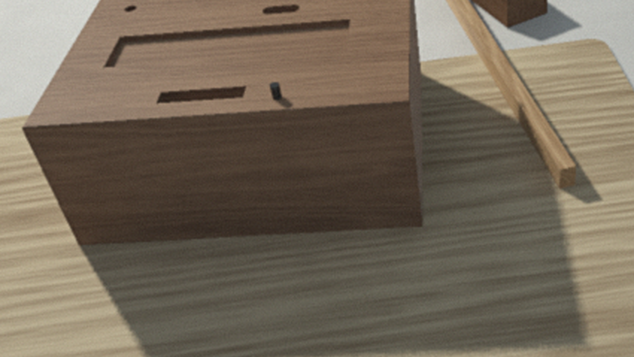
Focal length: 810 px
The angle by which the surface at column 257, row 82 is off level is 0 deg.
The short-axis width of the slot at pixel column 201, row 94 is 0.9 cm.
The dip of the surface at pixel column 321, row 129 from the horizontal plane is 90 deg.
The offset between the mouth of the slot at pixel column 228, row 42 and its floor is 0.4 cm.
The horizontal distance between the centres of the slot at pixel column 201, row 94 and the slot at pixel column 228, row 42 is 4.5 cm.
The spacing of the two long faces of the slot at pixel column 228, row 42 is 2.9 cm.
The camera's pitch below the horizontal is 40 deg.
